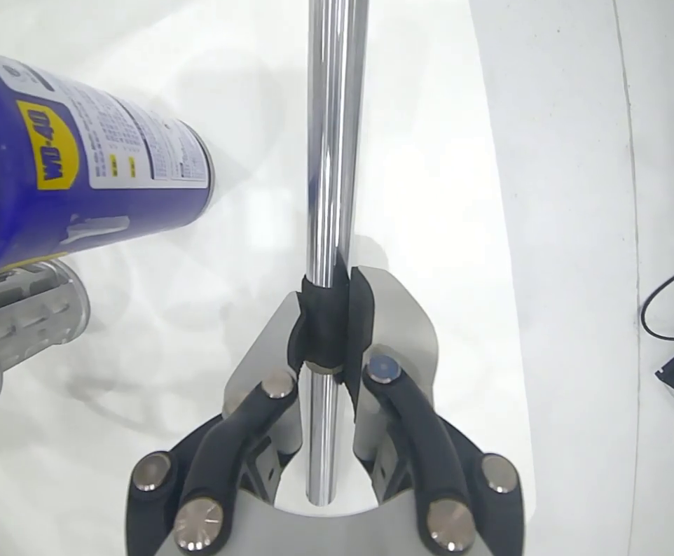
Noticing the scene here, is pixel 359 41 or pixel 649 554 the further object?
pixel 649 554

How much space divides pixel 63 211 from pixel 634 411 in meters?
1.11

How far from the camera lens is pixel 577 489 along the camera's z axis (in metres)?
0.84

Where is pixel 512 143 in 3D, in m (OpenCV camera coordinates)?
(0.355, -0.267, 0.679)

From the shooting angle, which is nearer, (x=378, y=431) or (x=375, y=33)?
(x=378, y=431)

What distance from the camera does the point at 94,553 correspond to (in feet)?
0.69

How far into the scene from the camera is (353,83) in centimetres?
8.9

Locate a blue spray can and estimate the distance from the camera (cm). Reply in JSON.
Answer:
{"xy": [64, 154], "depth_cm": 6.6}

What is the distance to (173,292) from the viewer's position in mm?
156

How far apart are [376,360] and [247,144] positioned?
101 mm

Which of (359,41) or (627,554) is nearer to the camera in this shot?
(359,41)

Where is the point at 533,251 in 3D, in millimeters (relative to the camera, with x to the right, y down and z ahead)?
(423, -48, 725)

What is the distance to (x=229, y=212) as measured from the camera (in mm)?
144

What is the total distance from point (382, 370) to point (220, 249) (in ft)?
0.32

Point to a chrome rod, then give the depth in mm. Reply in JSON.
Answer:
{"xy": [331, 118], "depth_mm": 91}

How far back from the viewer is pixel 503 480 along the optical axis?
6.4 centimetres

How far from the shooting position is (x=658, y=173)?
66.3 centimetres

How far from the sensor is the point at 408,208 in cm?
14.0
